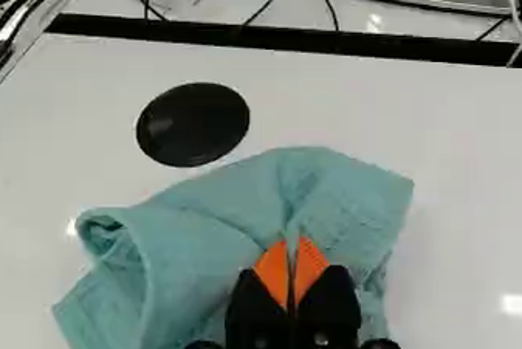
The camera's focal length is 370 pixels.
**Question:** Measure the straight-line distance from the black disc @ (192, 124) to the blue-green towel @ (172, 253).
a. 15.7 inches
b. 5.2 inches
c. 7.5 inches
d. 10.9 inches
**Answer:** b.

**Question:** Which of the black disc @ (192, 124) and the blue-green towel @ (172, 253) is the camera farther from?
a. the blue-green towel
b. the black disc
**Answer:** b.

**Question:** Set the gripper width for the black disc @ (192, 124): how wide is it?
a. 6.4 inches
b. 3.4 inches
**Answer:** b.

